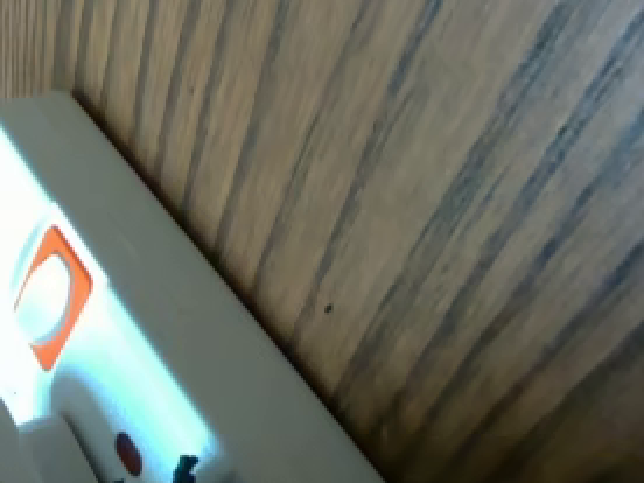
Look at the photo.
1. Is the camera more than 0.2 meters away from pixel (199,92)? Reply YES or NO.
NO
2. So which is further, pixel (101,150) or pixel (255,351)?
Pixel (101,150)
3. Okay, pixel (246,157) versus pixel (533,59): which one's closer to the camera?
Pixel (533,59)
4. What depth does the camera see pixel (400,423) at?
~0.099 meters
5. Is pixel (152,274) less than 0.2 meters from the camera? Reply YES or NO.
YES
